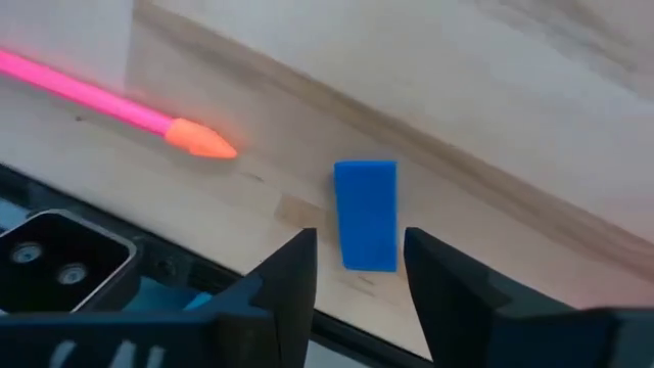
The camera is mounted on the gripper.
- Tell me the along-axis distance from the gripper's tips to the blue eraser.
- 0.6 inches
- on the wrist cam picture how far up or down is the blue eraser from where the fingers aim
- Up: 0.1 inches
